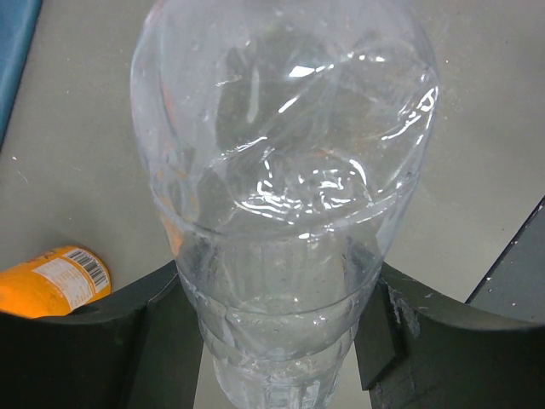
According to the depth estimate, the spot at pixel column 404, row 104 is 25.5 cm from the camera.
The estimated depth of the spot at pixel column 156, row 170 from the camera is 24.8 cm.
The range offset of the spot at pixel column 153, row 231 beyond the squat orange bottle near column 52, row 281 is 5.5 cm.
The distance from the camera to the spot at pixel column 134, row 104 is 25.0 cm.
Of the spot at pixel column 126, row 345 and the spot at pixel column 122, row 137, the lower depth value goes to the spot at pixel column 126, row 345.
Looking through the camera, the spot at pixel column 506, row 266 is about 27.7 cm away.
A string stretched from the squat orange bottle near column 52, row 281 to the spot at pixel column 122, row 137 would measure 11.3 cm.
